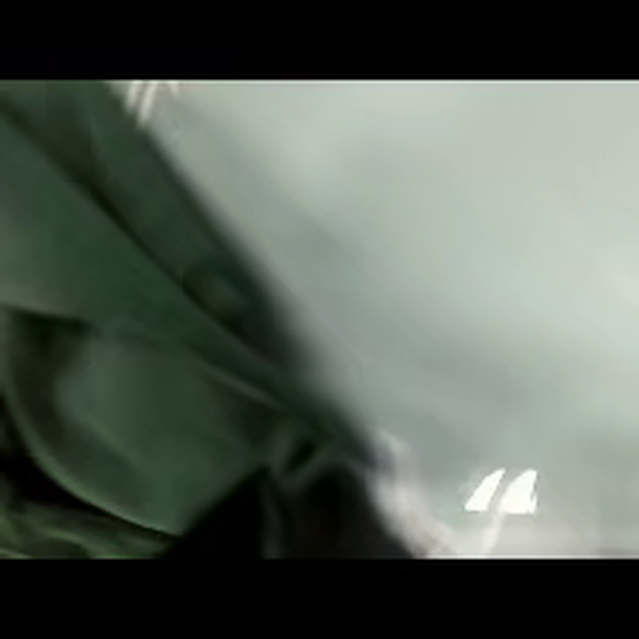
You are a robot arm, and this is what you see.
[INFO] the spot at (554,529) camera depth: 13.9 centimeters
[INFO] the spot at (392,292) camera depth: 13.5 centimeters
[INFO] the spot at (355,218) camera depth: 13.2 centimeters
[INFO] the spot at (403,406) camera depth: 15.0 centimeters
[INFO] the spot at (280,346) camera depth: 16.5 centimeters
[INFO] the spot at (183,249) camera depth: 16.7 centimeters
